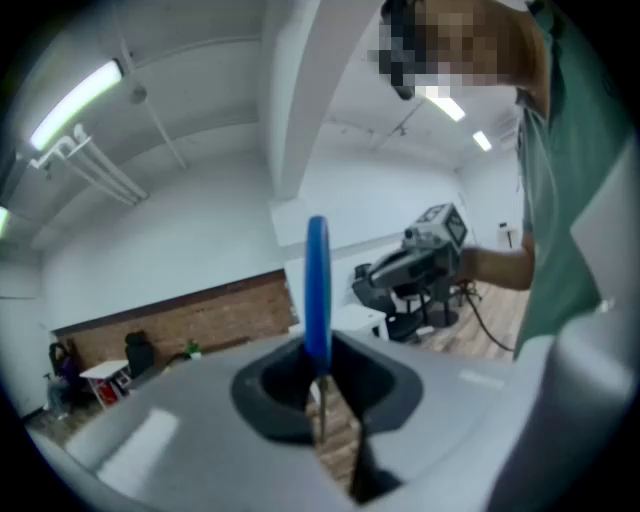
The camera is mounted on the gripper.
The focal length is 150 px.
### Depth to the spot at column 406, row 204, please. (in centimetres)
The distance from the camera to the spot at column 406, row 204 is 241.3 centimetres.

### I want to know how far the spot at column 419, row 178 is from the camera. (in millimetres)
The spot at column 419, row 178 sits 2738 millimetres from the camera.

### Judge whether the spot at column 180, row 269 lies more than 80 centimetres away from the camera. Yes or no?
Yes

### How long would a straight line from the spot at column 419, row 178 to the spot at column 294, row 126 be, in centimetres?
The distance of the spot at column 419, row 178 from the spot at column 294, row 126 is about 321.9 centimetres.

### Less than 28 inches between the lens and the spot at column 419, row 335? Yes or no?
No

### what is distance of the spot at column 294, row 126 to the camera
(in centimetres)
The z-distance from the camera to the spot at column 294, row 126 is 69.8 centimetres.

